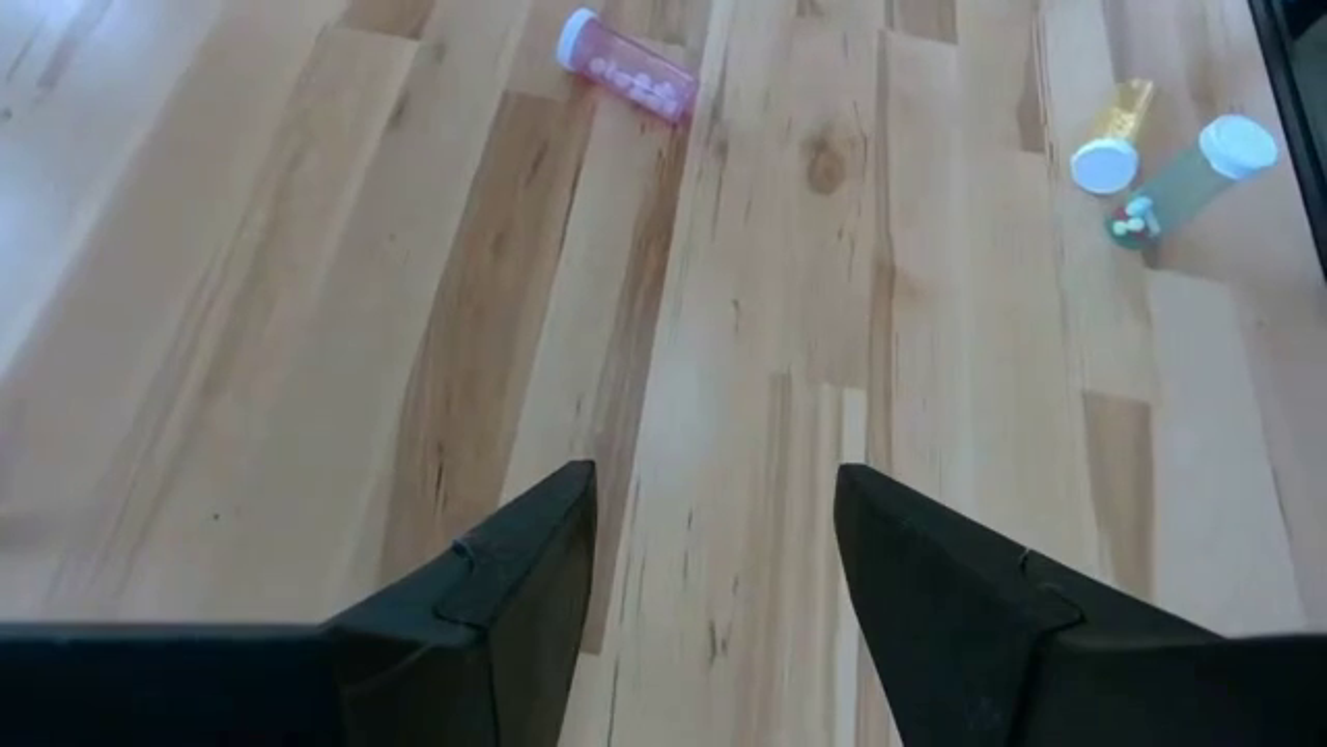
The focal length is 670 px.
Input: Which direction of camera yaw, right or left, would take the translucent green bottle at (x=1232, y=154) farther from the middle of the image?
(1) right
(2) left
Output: 2
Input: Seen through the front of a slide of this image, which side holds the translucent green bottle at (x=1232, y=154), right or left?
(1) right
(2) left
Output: 1
